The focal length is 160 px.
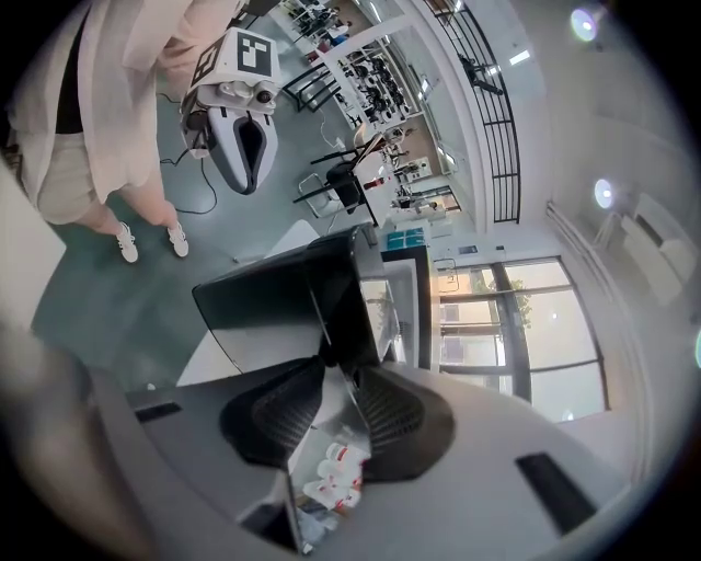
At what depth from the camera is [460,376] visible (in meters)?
2.278

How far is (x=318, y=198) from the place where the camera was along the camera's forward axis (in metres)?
1.990

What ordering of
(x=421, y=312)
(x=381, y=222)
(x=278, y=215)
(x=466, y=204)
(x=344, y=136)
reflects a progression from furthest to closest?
(x=466, y=204) > (x=344, y=136) > (x=381, y=222) > (x=278, y=215) > (x=421, y=312)

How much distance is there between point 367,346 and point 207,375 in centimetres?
51.4

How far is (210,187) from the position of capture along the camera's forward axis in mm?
943

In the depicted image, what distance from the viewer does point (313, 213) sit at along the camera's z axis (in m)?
1.878

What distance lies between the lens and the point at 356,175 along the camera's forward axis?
134.3 cm

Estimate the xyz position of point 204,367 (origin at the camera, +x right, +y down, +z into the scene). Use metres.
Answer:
(-0.375, 0.246, 0.342)

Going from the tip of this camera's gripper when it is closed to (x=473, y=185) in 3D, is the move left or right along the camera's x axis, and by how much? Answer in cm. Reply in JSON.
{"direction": "right", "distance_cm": 317.3}

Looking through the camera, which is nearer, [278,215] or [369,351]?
[369,351]

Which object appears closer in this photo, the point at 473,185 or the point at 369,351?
the point at 369,351

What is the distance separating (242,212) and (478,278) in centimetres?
458.7

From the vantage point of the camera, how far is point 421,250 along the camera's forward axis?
0.276 m

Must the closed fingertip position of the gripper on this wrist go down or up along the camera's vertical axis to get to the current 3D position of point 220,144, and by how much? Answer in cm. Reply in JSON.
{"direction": "up", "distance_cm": 18.6}

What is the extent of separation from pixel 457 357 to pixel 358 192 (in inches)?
126.48

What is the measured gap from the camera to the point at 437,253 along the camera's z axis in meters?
4.084

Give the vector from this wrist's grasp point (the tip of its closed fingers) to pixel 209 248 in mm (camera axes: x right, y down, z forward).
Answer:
(-893, -257, 843)

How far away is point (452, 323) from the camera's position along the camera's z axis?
117.36 inches

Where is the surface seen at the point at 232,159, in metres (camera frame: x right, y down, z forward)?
(-0.110, -0.120, 0.129)

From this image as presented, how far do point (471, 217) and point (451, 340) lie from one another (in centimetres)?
383.0

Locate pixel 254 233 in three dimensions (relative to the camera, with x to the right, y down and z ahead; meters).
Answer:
(-0.712, -0.362, 1.248)

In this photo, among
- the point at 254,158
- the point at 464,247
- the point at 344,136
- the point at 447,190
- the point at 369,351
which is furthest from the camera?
the point at 447,190

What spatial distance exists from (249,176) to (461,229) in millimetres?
5528

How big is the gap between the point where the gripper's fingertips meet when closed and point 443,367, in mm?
3463

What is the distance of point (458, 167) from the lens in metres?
4.019

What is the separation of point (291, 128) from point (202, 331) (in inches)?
96.79

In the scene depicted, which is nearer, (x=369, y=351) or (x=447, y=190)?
(x=369, y=351)
